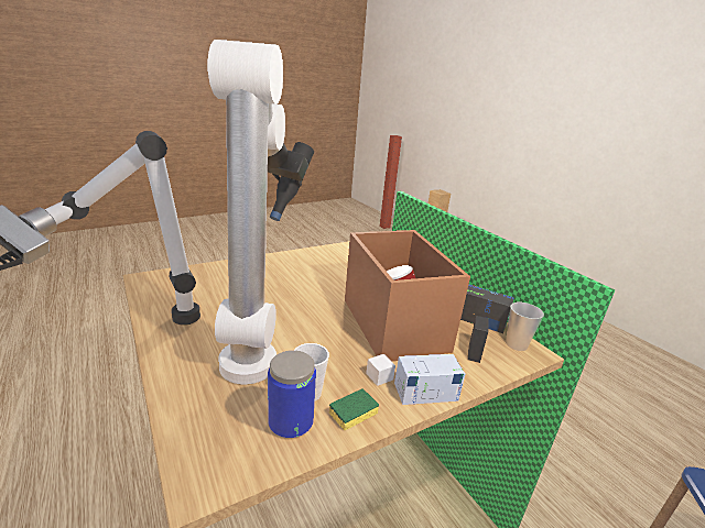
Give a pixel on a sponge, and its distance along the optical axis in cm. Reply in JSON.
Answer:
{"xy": [354, 408], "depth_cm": 82.0}

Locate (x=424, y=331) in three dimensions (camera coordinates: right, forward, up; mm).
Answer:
(174, 993, -163)

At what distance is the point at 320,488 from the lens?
157.9cm

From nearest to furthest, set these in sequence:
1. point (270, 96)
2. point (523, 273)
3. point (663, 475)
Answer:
point (270, 96) < point (523, 273) < point (663, 475)

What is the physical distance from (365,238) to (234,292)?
44.9 centimetres

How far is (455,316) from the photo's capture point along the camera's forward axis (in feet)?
3.289

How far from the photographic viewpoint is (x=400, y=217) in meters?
1.715

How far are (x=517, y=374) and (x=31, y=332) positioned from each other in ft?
8.279

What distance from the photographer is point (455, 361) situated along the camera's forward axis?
0.901m

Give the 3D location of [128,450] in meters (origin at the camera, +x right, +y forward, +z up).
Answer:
(-0.903, 1.663, -0.752)

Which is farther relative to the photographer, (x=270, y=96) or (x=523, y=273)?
(x=523, y=273)

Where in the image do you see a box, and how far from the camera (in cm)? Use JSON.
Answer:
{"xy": [478, 339], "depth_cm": 100.1}

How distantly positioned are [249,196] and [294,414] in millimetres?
407

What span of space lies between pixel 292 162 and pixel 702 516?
203.5cm

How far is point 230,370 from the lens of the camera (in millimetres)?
881

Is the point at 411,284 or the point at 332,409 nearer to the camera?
the point at 332,409

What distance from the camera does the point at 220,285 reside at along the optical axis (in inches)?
49.98

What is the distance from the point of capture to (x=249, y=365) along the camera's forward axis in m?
0.896

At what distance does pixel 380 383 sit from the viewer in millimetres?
923
